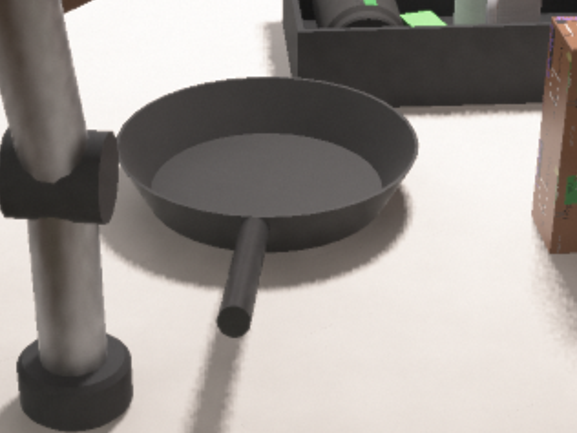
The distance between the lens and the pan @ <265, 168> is 4 feet.
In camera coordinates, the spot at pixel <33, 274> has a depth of 3 feet.
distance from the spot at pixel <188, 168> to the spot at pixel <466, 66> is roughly 1 foot
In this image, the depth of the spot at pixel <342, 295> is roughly 4 feet.
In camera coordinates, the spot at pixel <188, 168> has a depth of 4 feet.
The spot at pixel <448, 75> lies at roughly 4 feet from the camera.
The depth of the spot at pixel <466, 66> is 4 feet.
